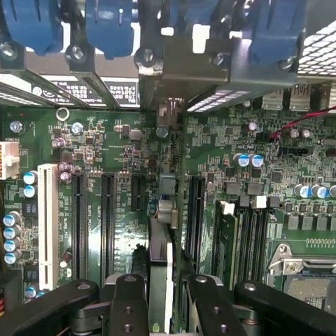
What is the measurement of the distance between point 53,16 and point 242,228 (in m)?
0.18

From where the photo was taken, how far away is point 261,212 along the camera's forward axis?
19.9 cm

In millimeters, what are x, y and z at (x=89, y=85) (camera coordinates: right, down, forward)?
(-29, -30, 99)

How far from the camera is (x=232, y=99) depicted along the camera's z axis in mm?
121

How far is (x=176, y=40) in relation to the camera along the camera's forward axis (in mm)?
80

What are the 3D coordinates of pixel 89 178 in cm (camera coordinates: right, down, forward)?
(-5.5, 0.8, 19.0)

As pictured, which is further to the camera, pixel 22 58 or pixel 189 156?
pixel 189 156

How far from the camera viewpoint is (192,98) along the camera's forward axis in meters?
0.13

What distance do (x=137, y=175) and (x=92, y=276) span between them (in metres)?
0.08

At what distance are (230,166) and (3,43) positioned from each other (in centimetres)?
15.7

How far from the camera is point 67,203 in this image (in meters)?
0.19

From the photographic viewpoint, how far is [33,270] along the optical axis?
18.9 cm

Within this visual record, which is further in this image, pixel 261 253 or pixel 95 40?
pixel 261 253

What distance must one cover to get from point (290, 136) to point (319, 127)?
2.8 centimetres

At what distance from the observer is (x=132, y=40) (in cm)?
7.2

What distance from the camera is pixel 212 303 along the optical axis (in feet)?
0.29

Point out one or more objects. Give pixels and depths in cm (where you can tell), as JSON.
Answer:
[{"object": "gpu", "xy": [161, 268]}, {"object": "cpu socket", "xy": [319, 268], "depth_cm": 21.1}, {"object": "motherboard", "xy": [260, 210], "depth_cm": 20.1}, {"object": "blue slot clips", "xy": [36, 28], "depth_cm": 6.5}]

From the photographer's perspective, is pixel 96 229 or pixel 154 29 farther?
pixel 96 229
